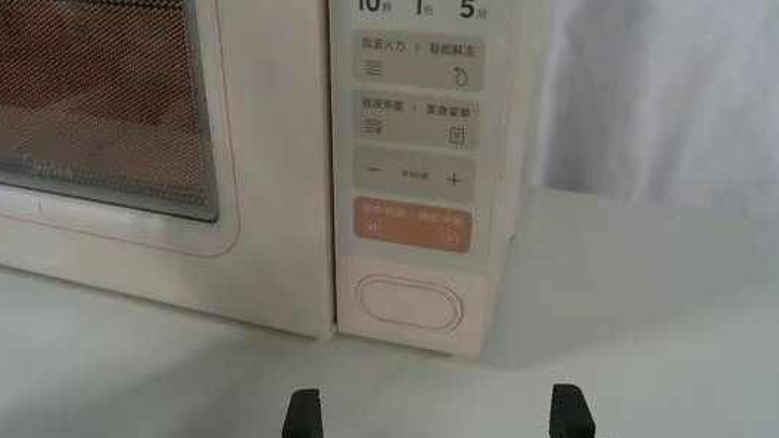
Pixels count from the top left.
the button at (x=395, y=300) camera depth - 30.6 centimeters
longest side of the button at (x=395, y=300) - 5.6 centimeters
